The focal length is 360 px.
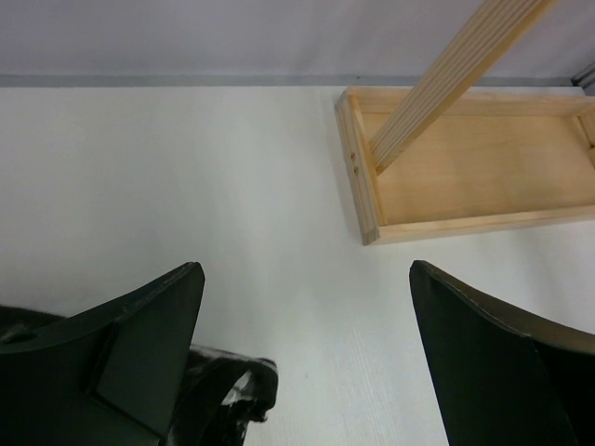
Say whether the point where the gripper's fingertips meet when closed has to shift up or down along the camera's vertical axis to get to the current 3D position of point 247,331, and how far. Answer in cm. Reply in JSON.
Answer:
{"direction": "down", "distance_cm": 11.5}

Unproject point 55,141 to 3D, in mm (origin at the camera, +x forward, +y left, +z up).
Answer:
(459, 315, 105)

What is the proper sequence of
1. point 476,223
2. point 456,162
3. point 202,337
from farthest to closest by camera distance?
1. point 456,162
2. point 476,223
3. point 202,337

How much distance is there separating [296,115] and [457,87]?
26.9 centimetres

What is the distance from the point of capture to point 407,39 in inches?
22.92

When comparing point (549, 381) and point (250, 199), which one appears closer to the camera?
point (549, 381)

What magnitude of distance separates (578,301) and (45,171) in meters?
0.826

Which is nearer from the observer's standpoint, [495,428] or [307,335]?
[495,428]

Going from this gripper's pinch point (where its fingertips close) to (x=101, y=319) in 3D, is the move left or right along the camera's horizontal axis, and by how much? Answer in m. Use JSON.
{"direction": "left", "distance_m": 0.049}

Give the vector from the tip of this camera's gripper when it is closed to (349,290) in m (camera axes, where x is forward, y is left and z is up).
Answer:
(0.354, -0.064, -0.073)

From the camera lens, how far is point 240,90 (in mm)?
555

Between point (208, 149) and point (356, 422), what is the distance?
41.2 centimetres

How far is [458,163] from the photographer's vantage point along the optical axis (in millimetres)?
621

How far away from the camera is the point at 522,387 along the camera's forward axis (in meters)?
0.071

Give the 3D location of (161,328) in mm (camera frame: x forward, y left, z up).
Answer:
(108, 42, -31)

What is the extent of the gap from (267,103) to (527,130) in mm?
506

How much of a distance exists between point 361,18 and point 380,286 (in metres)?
0.387

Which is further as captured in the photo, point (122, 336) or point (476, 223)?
point (476, 223)

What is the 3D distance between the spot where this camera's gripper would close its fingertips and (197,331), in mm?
333

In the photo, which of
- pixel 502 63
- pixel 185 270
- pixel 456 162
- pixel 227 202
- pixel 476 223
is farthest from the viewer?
pixel 502 63

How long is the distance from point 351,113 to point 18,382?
53.0 centimetres

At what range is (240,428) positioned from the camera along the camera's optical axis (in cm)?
29.5

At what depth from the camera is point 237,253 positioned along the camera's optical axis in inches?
18.80

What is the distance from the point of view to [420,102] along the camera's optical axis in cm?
40.4

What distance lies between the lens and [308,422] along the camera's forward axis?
43.8cm

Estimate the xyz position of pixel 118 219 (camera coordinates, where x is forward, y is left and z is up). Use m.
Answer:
(0.451, 0.229, 0.005)

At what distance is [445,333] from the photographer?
11.0cm
